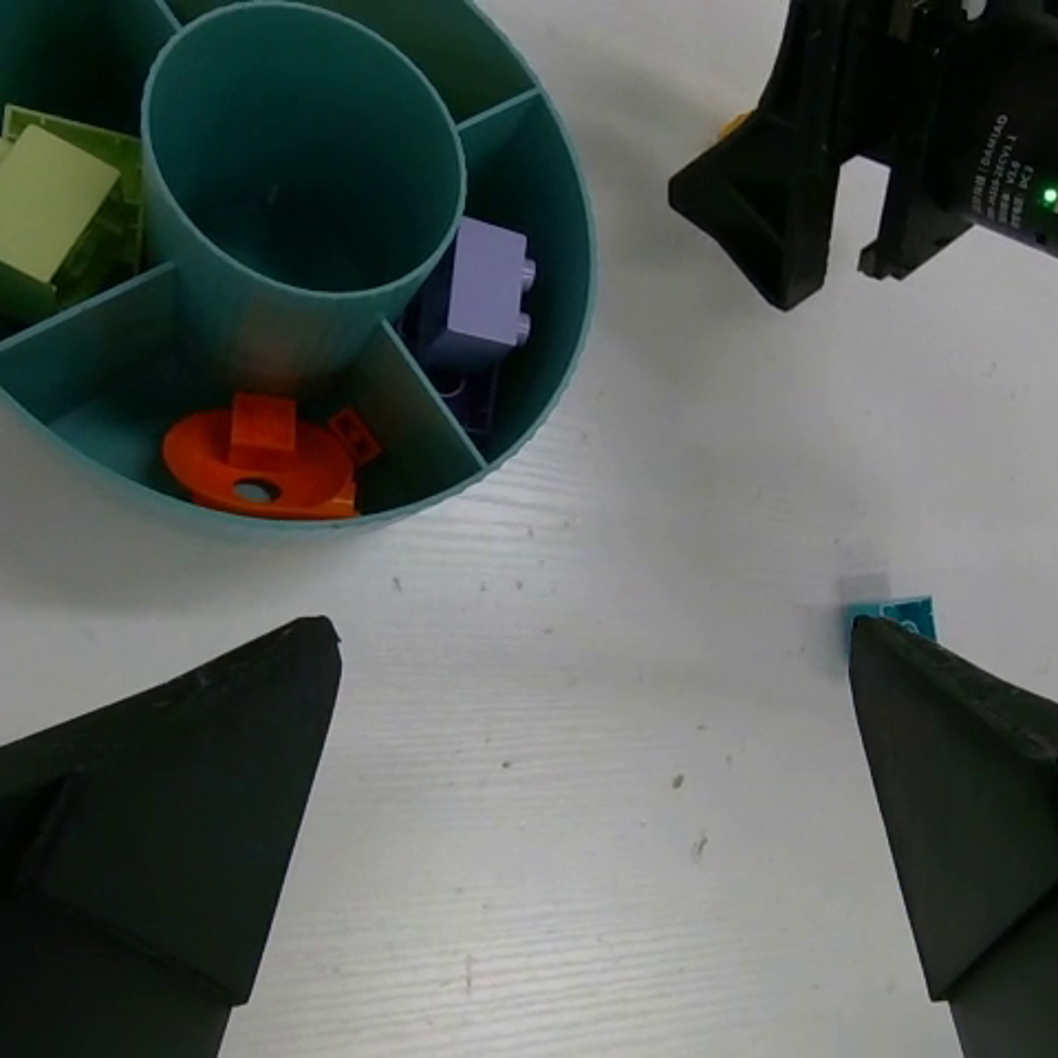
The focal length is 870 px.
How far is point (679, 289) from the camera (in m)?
0.35
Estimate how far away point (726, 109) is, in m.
0.38
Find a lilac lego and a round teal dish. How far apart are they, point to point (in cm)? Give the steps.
Lilac lego: at (466, 320), depth ~ 22.3 cm
Round teal dish: at (142, 353), depth ~ 22.2 cm
Gap in the image plane ~ 8.4 cm
Depth gap = 22.3 - 22.2 = 0.1 cm
Straight-line distance = sqrt(gap in the image plane**2 + depth gap**2) = sqrt(8.4**2 + 0.1**2) = 8.4 cm
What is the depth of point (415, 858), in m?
0.28
